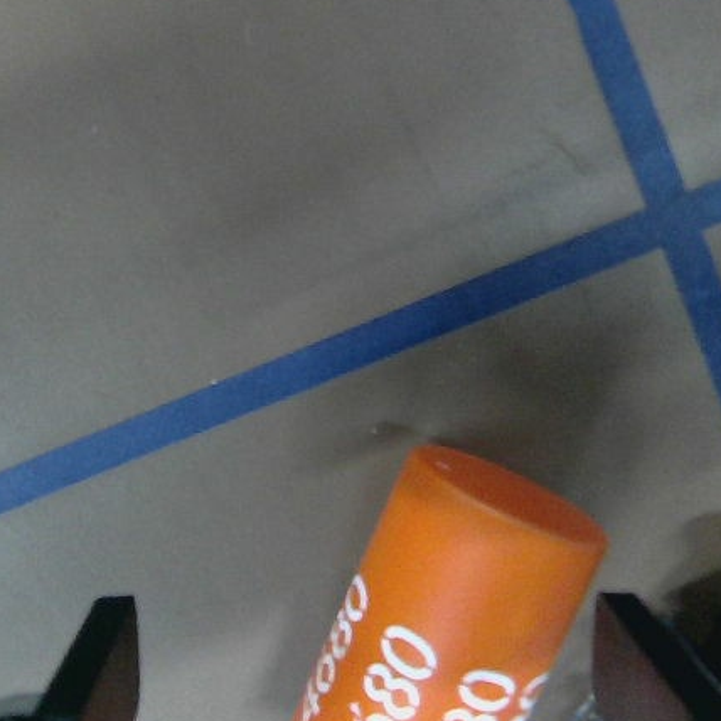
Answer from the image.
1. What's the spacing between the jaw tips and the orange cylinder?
~0.026 m
